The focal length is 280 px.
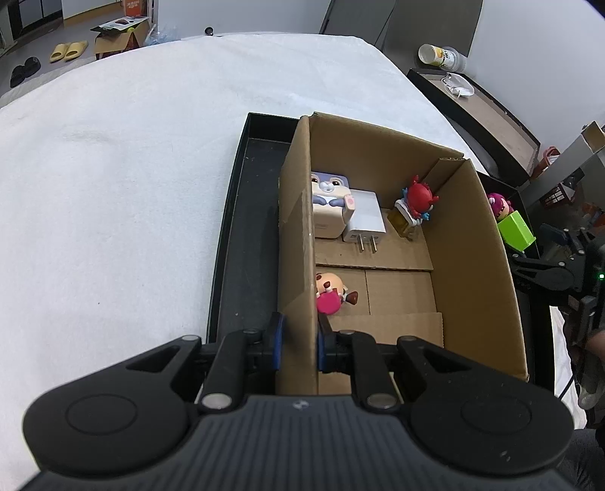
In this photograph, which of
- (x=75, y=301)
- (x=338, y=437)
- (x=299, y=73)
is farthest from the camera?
(x=299, y=73)

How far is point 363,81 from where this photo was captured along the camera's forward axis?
16.24 inches

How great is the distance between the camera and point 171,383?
6.4 centimetres

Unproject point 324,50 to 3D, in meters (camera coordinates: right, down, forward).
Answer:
(0.047, -0.386, 0.438)

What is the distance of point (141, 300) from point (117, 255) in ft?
0.157

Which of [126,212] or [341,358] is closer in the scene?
[341,358]

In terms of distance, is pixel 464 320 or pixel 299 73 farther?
pixel 299 73

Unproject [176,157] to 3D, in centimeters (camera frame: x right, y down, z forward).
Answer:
(-12.9, -9.9, 26.3)

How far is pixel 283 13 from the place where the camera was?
3.568 feet

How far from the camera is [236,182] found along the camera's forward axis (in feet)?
0.814

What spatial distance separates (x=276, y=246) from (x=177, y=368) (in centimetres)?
17.5

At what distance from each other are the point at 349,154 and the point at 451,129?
1.100ft

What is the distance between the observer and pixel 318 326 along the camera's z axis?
0.124 meters

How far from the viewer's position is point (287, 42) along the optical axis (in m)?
0.424

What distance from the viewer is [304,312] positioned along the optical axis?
0.426ft

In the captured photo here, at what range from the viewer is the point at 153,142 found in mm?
265

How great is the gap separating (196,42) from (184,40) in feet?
0.083

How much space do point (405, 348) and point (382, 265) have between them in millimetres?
167

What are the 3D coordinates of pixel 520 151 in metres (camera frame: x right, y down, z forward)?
(0.593, -0.271, 0.550)

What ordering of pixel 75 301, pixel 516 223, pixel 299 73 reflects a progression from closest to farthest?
1. pixel 75 301
2. pixel 516 223
3. pixel 299 73

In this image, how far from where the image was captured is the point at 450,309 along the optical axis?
222 millimetres

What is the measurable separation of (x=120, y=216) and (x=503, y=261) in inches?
12.76

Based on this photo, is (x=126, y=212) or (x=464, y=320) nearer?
(x=464, y=320)
